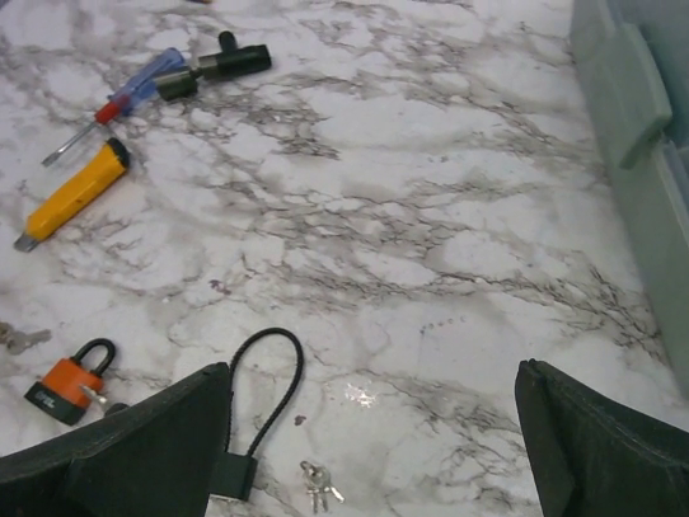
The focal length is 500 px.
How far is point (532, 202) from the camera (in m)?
0.451
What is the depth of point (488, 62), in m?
0.526
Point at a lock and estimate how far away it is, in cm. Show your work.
Location: (56, 394)
Edges: (47, 413), (104, 338)
Apparent size = sqrt((104 - 47)^2 + (413 - 338)^2) = 94 px
Actual size ≈ 7.3 cm
Depth = focal length * actual size / apparent size = 500 * 7.3 / 94 = 38.8 cm
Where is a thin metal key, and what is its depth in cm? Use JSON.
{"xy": [317, 475], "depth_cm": 37.3}
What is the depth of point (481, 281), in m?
0.425
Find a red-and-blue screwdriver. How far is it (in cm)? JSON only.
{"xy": [139, 89], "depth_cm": 54.7}
